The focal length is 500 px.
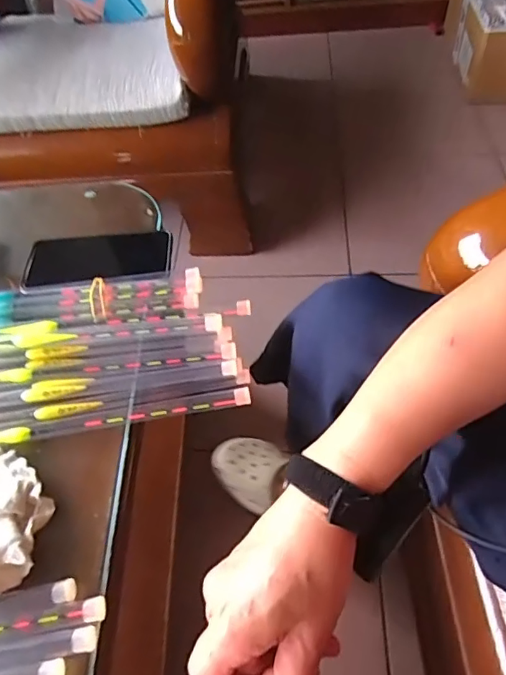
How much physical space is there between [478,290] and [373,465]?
131 mm

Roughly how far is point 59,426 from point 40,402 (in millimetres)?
30

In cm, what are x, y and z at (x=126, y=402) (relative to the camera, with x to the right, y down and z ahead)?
(-11.6, 5.8, 46.2)

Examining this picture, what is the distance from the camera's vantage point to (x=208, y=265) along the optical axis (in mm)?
1146

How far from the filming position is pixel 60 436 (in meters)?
0.456

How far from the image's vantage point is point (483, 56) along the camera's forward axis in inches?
46.99

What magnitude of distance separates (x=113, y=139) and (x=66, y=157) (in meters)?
0.129

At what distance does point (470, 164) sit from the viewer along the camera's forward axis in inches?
52.07

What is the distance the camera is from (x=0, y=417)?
1.511 ft

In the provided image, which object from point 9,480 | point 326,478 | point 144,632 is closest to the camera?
point 326,478

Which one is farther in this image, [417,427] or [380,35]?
[380,35]

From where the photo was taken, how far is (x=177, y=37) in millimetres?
797

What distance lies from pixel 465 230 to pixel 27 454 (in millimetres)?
468

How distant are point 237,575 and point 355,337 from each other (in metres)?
0.204

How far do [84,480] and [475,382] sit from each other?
12.68 inches

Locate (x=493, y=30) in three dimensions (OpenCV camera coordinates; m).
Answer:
(0.592, -0.755, 1.188)

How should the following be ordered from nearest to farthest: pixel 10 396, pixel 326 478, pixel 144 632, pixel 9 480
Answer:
pixel 326 478 < pixel 9 480 < pixel 10 396 < pixel 144 632

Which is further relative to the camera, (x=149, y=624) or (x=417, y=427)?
(x=149, y=624)

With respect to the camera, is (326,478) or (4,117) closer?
(326,478)

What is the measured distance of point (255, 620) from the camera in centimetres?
28.2

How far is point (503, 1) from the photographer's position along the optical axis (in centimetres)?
116.1

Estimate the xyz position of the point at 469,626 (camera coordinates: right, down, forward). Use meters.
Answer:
(0.211, 0.279, 0.517)

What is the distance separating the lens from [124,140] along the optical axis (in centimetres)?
98.1
